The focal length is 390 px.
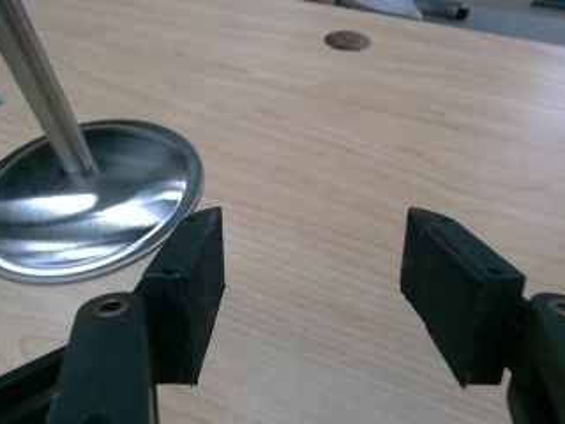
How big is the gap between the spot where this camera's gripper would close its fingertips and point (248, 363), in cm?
9.4

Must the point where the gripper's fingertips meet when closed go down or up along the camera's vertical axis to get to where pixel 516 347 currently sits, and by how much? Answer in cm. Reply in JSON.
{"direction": "down", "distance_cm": 1.8}

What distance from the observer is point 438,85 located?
344 millimetres

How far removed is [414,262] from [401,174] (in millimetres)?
181

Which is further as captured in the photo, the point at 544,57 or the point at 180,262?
the point at 544,57

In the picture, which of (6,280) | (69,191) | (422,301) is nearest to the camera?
(422,301)

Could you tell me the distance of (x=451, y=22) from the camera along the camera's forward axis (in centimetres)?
183.2

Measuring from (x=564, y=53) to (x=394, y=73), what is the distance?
0.19 metres

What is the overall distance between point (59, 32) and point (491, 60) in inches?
17.83

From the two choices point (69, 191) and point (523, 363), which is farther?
point (69, 191)

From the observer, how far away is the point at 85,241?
21.8 centimetres

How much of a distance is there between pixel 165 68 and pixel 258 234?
0.22 m

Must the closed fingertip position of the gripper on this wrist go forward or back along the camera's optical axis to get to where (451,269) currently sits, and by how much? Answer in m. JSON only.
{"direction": "back", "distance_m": 0.033}

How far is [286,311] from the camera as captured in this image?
7.65 inches

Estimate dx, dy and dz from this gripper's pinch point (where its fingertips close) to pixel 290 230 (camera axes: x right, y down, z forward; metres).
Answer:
(-0.004, 0.005, 0.117)

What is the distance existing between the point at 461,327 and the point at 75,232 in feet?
0.70

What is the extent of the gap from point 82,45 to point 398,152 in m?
0.34

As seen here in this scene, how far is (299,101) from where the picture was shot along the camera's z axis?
0.32 metres

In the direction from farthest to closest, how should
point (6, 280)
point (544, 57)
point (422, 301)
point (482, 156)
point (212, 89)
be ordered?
point (544, 57) → point (212, 89) → point (482, 156) → point (6, 280) → point (422, 301)

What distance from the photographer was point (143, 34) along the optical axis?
41.0cm

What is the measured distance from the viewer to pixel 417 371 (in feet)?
0.57

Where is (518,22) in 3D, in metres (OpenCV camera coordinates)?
(1.135, -0.915, 1.835)

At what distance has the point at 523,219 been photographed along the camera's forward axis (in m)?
0.24

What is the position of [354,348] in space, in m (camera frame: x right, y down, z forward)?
(0.034, 0.065, 0.182)

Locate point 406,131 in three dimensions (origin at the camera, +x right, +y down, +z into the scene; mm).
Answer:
(96, -62, 297)

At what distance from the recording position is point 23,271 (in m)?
0.21

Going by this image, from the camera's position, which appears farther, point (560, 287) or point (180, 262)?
point (560, 287)
